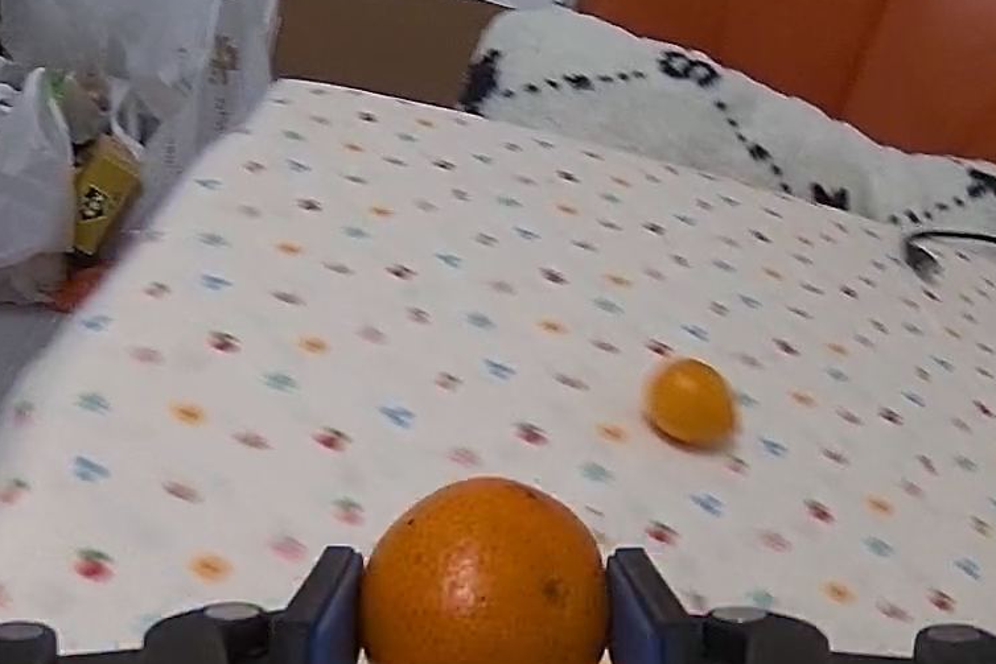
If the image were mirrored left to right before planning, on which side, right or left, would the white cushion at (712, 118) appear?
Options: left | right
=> left
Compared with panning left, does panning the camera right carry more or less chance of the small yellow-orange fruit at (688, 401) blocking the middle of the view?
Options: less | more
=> more
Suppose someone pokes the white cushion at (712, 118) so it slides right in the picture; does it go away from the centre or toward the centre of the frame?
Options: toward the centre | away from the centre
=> away from the centre
